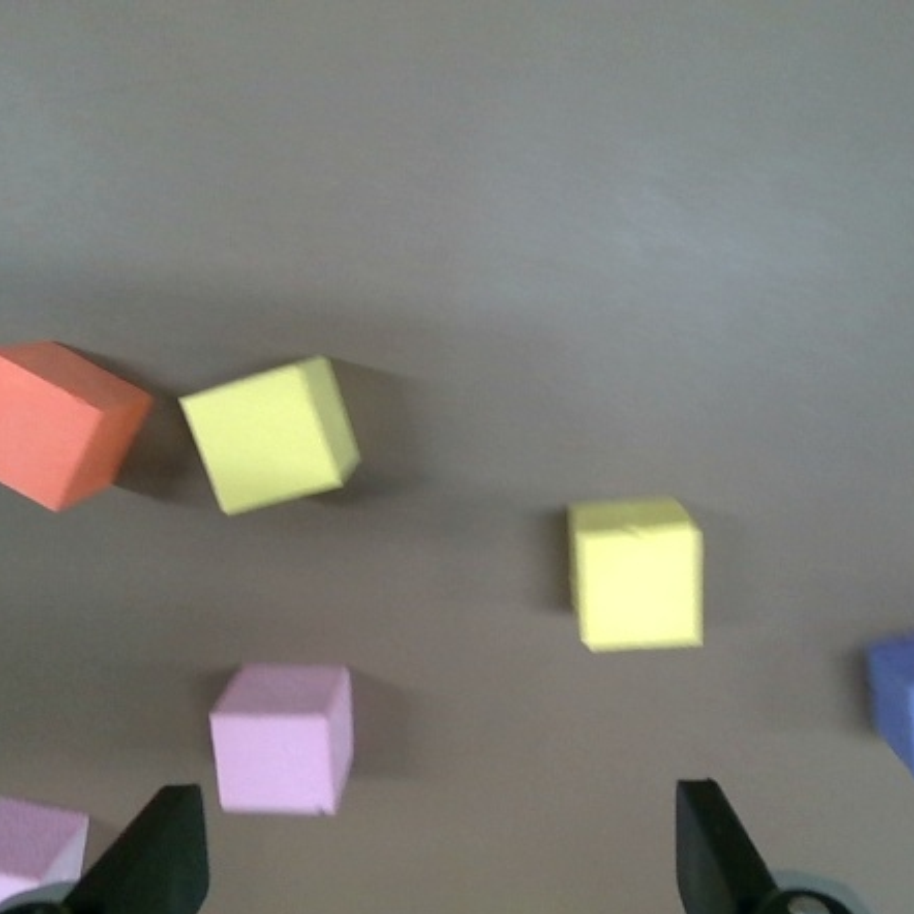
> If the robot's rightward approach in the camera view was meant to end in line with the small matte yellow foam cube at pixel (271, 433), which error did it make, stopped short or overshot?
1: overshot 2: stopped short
1
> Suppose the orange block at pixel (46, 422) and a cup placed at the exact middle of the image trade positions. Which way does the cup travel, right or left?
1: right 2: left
2
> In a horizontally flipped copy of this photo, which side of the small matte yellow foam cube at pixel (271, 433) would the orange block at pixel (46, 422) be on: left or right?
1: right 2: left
1
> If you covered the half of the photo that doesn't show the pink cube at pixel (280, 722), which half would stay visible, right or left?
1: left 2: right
1
